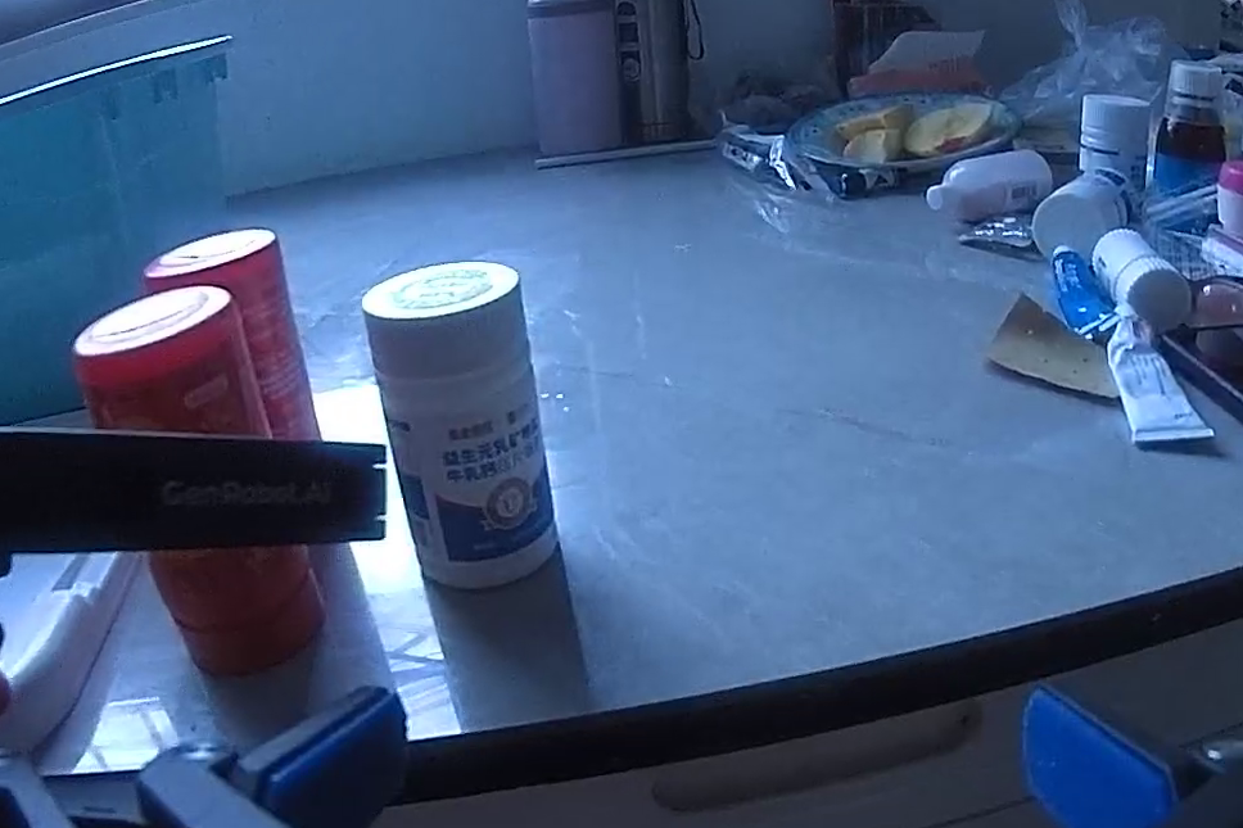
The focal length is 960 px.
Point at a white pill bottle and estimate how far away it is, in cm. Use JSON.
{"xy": [450, 349], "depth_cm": 24.7}
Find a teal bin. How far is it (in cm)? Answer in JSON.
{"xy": [36, 204], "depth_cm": 35.6}
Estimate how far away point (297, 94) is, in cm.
86.8
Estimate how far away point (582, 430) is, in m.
0.376
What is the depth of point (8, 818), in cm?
6.7
